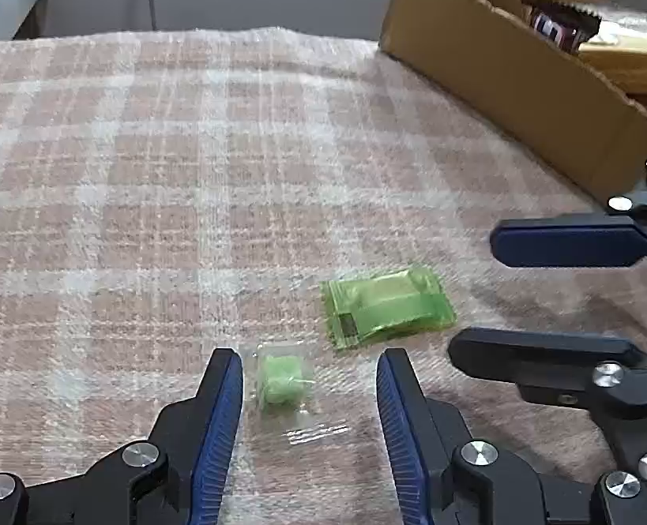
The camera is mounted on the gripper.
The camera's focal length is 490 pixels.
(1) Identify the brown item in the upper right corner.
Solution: It is a cardboard box.
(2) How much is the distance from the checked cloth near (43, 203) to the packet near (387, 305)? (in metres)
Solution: 0.135 metres
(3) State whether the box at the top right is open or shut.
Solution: The box is open, with some items visible inside.
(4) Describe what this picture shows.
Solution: Black and blue gripper fingers reach in from the bottom and right over a pink and white checked cloth, where two small green wrapped items lie near a cardboard box holding a few things.
